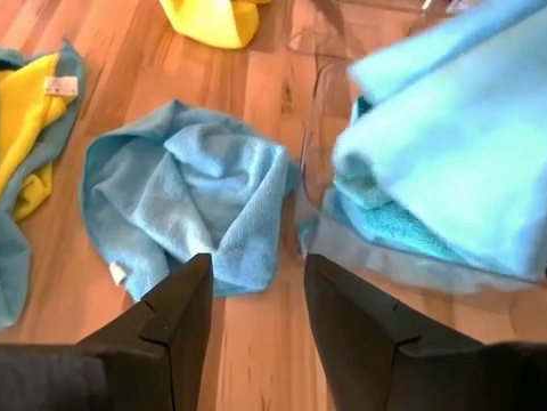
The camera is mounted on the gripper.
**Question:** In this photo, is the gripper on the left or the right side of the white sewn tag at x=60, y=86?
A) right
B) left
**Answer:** A) right

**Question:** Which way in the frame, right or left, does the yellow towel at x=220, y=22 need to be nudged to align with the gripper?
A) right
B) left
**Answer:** A) right

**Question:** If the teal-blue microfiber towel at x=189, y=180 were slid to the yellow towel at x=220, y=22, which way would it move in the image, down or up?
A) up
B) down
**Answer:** A) up

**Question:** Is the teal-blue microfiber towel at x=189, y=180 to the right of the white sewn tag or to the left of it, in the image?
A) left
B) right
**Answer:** B) right

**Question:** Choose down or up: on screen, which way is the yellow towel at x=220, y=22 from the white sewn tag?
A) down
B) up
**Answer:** B) up

